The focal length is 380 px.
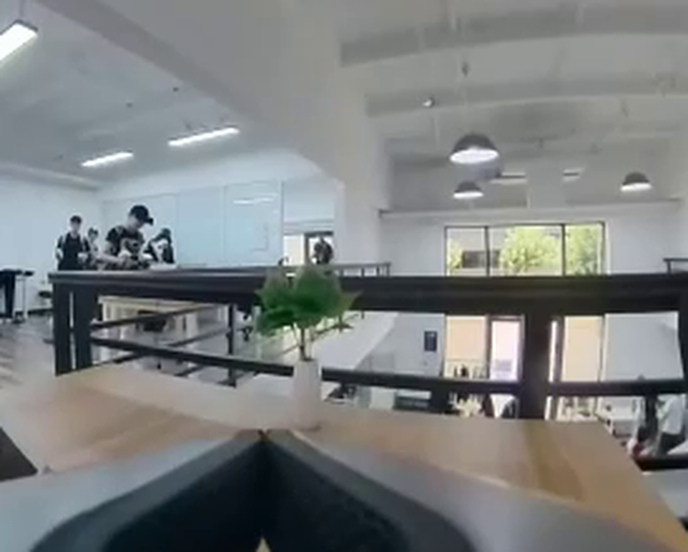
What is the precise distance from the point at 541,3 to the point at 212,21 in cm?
332.0

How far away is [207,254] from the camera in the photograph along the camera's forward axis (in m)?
5.003

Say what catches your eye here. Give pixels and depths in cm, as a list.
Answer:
- green plant (307, 299): 57.1 cm

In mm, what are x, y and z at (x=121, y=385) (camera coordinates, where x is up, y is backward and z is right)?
(-271, -782, -513)

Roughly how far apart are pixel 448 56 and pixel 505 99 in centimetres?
111.6

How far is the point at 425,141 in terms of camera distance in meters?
5.754

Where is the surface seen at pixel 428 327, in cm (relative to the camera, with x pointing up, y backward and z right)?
(-67.8, -505.1, 111.3)

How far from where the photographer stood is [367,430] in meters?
0.659

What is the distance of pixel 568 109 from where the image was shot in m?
4.814

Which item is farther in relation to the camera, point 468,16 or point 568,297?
point 468,16

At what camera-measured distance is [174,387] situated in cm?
80.0

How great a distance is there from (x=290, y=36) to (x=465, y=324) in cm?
406.7

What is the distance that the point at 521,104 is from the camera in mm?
4764

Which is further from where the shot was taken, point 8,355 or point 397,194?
point 397,194

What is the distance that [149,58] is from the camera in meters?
1.613

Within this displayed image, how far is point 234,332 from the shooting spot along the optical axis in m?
2.393

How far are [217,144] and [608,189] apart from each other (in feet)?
19.506

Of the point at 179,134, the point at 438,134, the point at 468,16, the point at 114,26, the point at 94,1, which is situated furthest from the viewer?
the point at 438,134
